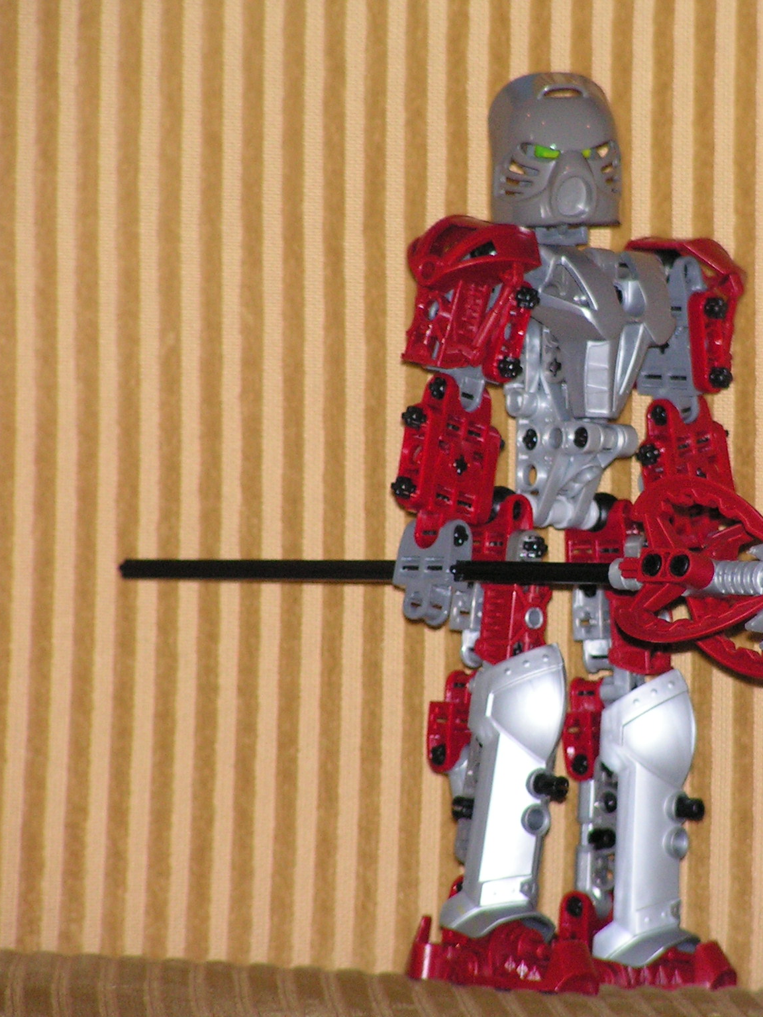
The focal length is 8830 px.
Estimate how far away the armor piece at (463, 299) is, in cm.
195.5
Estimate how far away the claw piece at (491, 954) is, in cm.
197.5
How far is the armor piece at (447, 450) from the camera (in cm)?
195.4
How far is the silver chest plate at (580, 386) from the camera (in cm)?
197.0
